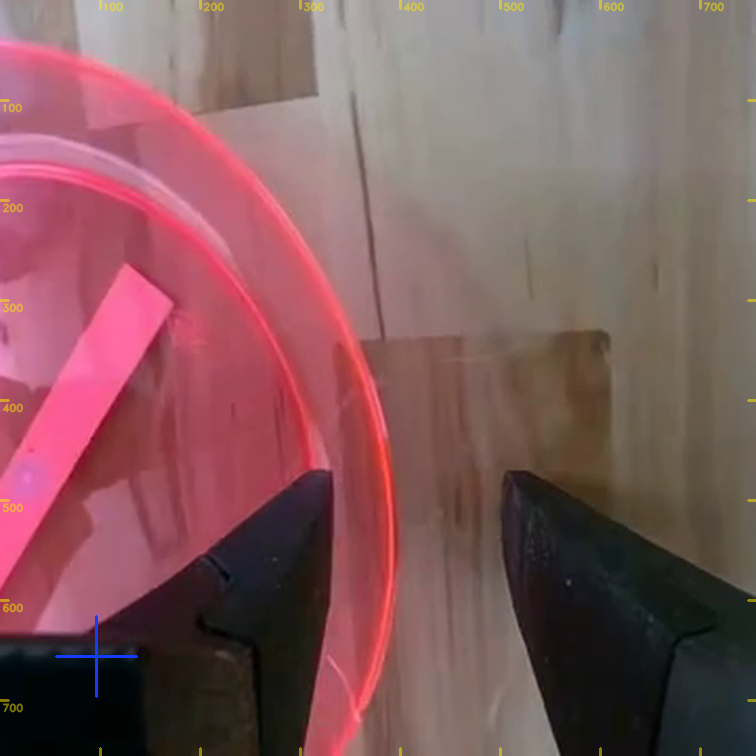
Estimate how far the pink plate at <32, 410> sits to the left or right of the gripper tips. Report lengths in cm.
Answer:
left by 7.9
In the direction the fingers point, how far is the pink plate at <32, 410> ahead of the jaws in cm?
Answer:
3.3
